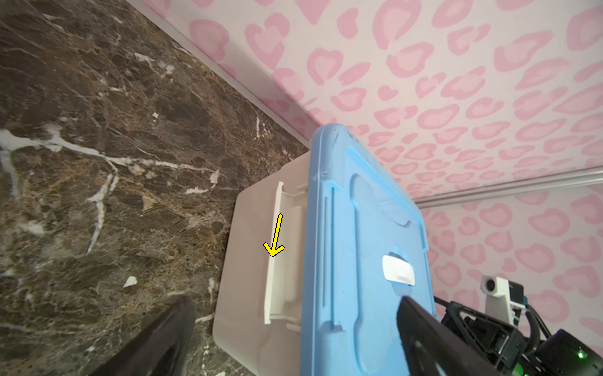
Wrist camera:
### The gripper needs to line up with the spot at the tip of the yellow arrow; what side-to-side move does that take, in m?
left 0.014

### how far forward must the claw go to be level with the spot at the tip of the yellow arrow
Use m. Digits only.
0.054

